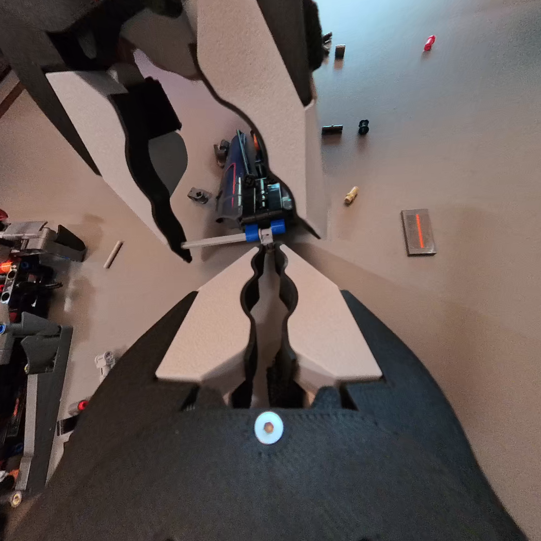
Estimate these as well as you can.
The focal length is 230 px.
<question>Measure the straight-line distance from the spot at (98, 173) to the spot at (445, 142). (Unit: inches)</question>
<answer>8.8 in</answer>
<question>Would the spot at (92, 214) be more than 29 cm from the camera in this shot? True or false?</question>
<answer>false</answer>
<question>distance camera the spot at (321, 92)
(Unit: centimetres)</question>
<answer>19.8 cm</answer>
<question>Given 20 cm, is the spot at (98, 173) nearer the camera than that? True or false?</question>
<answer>true</answer>
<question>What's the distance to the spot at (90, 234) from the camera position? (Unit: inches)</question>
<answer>7.7 in</answer>
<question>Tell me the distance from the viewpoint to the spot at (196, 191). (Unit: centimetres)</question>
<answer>18.0 cm</answer>
